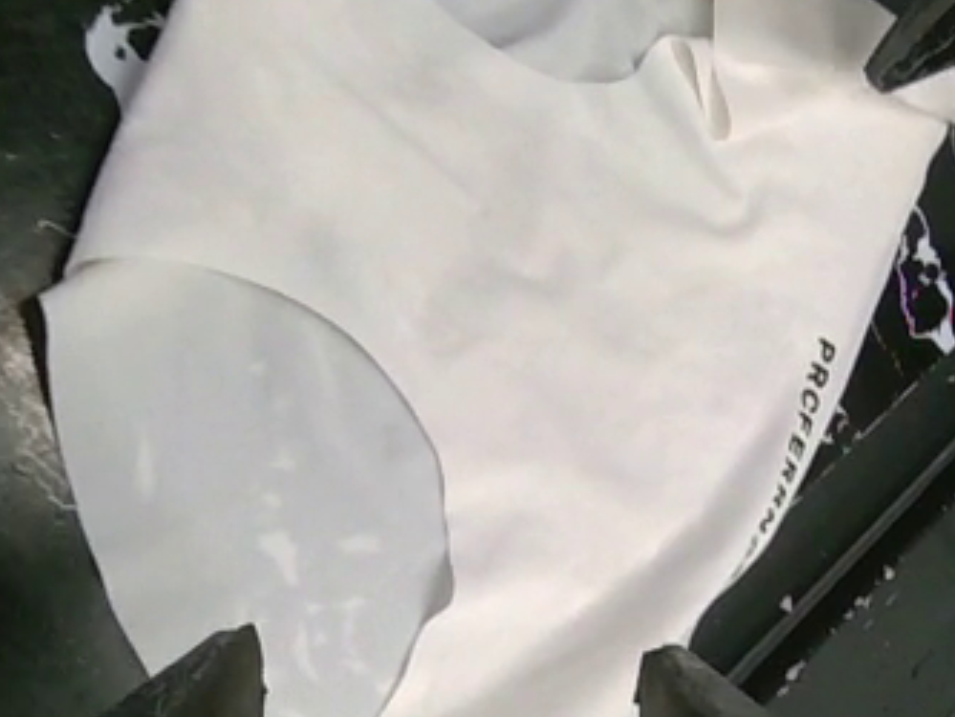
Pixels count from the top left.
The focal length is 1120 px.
[INFO] the cloth at (534, 207) horizontal side vs hand: right
[INFO] the cloth at (534, 207) depth along approach from the gripper tips: 159 millimeters
